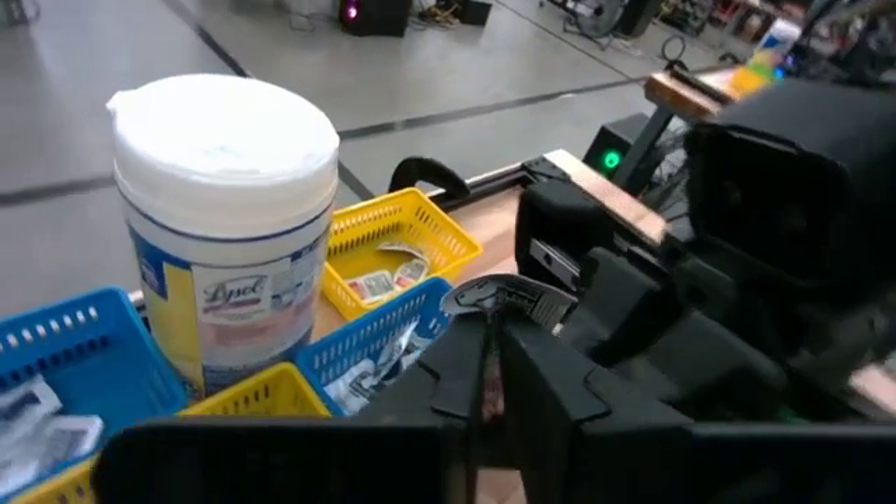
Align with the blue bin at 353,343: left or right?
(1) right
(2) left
(2) left

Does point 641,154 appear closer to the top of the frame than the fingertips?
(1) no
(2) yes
(2) yes

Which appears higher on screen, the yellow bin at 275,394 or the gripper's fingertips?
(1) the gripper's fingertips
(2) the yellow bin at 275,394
(1) the gripper's fingertips

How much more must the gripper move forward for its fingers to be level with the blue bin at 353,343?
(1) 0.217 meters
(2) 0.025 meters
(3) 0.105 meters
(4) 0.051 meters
(1) 0.217 meters

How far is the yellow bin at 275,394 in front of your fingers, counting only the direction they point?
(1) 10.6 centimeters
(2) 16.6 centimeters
(2) 16.6 centimeters

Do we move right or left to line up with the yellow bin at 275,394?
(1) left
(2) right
(1) left

